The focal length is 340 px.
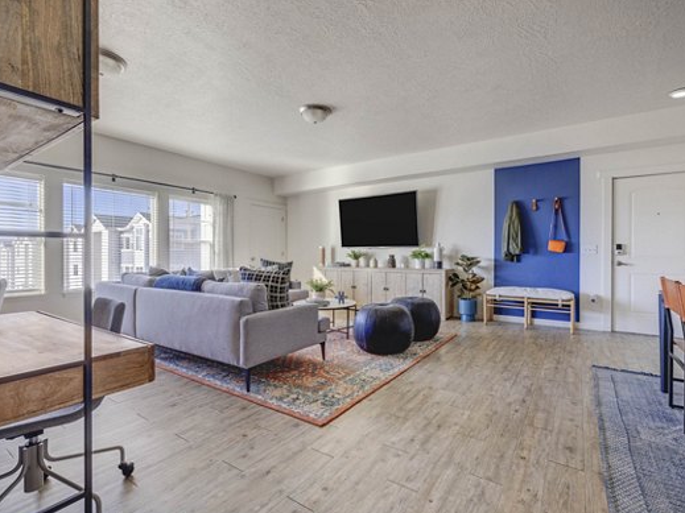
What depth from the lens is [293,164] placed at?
20.0ft

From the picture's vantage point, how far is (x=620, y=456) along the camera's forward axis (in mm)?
1717

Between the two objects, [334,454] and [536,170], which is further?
[536,170]

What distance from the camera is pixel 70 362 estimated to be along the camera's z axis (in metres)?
0.87

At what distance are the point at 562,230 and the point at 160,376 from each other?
5.10 meters

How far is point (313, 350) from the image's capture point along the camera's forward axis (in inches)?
144

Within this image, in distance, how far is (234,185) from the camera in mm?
6414

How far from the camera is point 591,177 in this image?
4.41 meters

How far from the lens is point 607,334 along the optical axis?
4.19 metres

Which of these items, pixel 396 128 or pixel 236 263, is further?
pixel 236 263

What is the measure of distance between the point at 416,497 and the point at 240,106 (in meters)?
3.74

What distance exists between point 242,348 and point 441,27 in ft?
8.97

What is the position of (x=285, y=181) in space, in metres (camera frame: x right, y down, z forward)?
(-1.16, -1.54, 7.01)

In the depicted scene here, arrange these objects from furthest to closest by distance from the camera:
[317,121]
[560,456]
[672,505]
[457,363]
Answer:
[317,121] > [457,363] > [560,456] > [672,505]

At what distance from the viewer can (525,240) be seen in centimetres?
488

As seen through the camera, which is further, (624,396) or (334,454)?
(624,396)

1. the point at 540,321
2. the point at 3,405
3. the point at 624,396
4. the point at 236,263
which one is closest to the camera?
the point at 3,405

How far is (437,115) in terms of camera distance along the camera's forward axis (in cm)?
390

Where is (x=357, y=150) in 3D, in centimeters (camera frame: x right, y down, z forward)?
(23, -164, 529)

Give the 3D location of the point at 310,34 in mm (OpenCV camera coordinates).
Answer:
(-224, -1596, 2458)

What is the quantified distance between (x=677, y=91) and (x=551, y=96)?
1.18 meters

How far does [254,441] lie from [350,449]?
551mm

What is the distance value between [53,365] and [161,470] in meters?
1.17
